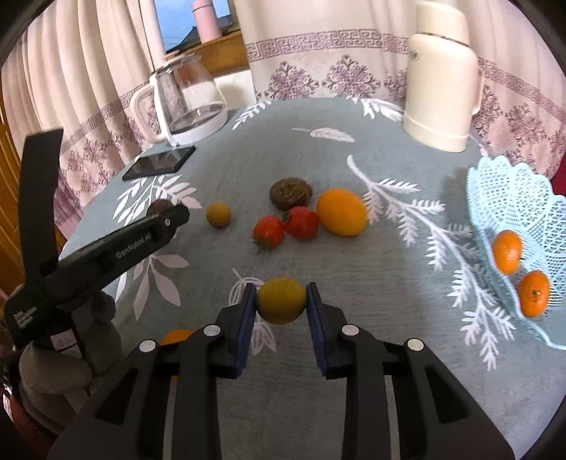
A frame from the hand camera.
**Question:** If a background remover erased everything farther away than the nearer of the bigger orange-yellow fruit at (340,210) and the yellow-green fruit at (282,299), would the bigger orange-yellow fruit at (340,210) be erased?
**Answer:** yes

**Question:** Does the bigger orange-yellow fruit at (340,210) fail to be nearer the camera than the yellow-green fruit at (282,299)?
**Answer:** yes

